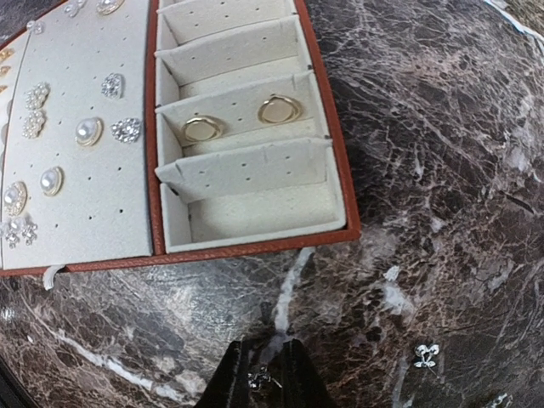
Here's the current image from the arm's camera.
Q1. Find the depth of pixel (510, 199).
A1. 8.9 centimetres

Q2. Give me the range from the camera to pixel (145, 121).
A2. 9.1 centimetres

Q3. How far is pixel (127, 347) from me, looking through this camera?
A3. 10.6 centimetres

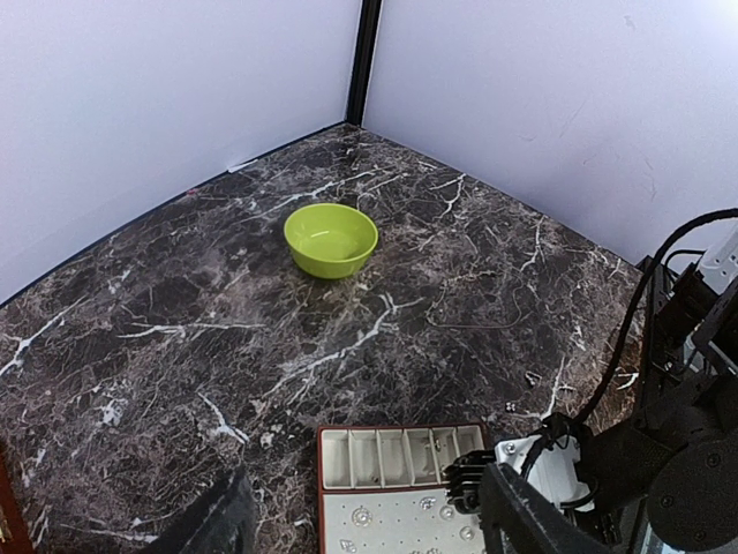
Q4. Find the depth of pixel (536, 412).
A4. 38.7 centimetres

Q5. Give me the range from the camera to pixel (489, 446).
A5. 35.4 centimetres

Q6. How far is pixel (265, 237) from me, looking through this camera?
A6. 53.2 centimetres

